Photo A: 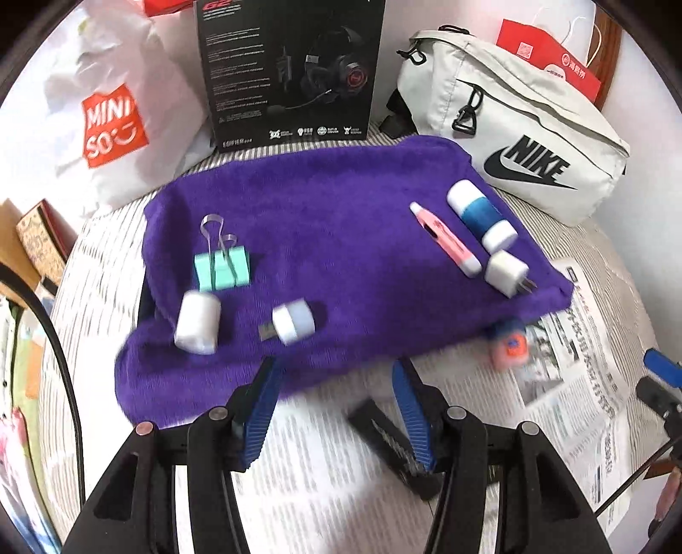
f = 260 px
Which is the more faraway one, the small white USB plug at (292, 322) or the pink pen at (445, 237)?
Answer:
pink pen
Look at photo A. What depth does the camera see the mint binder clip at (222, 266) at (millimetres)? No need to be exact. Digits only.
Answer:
182
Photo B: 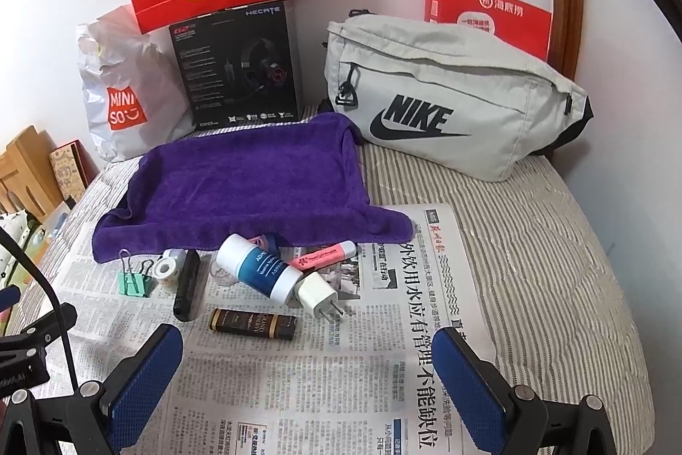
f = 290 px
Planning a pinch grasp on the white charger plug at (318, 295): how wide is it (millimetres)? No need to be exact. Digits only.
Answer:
29
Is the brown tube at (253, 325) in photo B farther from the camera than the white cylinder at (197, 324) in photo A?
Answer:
yep
